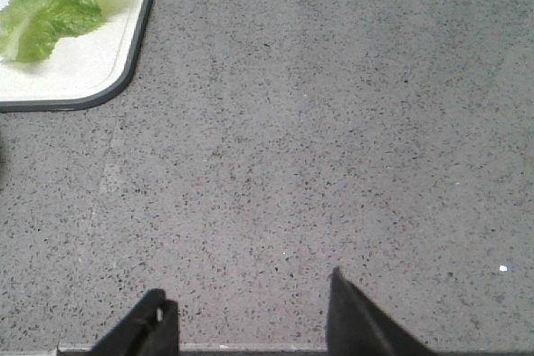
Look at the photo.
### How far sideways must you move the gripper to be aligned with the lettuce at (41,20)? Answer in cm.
19.1 centimetres left.

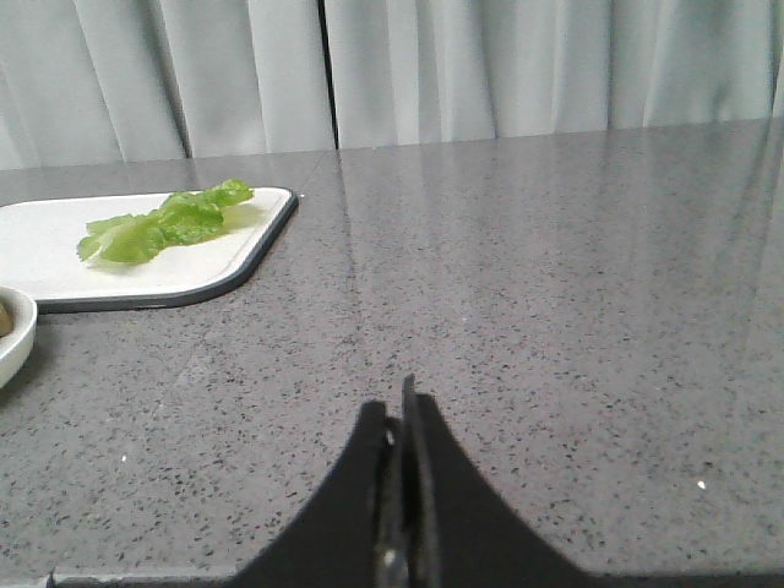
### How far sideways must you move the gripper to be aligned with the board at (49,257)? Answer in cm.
26.6 centimetres left.

